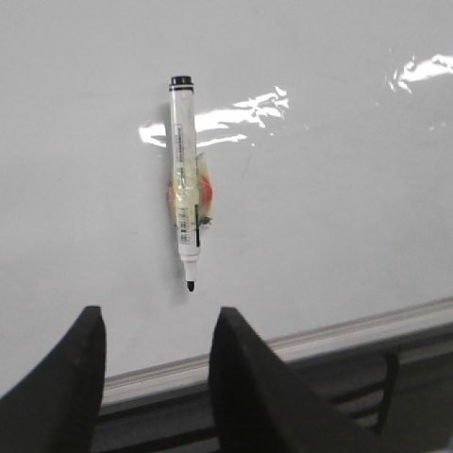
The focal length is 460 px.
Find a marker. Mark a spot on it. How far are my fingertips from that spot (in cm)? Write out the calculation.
Where the fingertips would meet: pixel (157, 340), depth ~ 11.6 cm
Marker: pixel (187, 202), depth ~ 29.7 cm
Forward = object depth - fingertip depth = 29.7 - 11.6 = 18.1 cm
Right of the fingertips ~ 1.8 cm
Down from the fingertips ~ -3.6 cm
Total distance = sqrt(forward**2 + right**2 + down**2) = sqrt(18.1**2 + 1.8**2 + (-3.6)**2) = 18.5 cm
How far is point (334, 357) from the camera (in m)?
0.349
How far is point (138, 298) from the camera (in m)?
0.325
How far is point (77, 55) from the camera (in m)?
0.301
